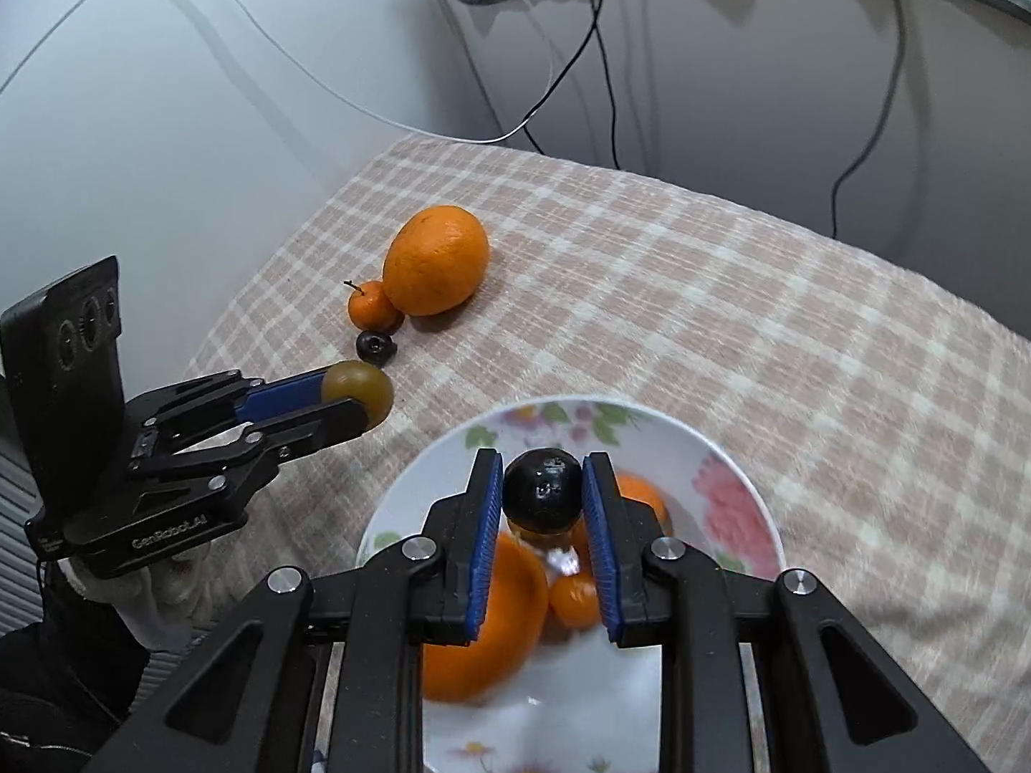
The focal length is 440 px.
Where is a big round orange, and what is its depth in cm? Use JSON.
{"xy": [435, 261], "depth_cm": 24.5}
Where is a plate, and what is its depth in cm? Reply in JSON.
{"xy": [535, 729], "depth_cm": 13.2}
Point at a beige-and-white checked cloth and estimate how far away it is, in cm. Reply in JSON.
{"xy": [790, 316], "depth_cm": 21.3}
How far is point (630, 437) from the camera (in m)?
0.18
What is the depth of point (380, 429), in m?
0.25
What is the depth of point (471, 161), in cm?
38.4
